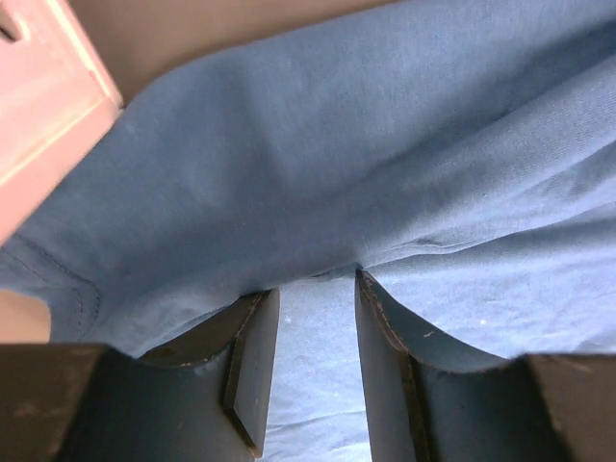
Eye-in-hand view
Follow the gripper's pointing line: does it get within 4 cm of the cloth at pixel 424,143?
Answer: no
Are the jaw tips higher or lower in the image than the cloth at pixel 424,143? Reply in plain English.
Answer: In the image, the jaw tips appear lower than the cloth at pixel 424,143.
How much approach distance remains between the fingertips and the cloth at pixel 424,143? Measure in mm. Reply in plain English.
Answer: The approach depth from the fingertips to the cloth at pixel 424,143 is about 16 mm.
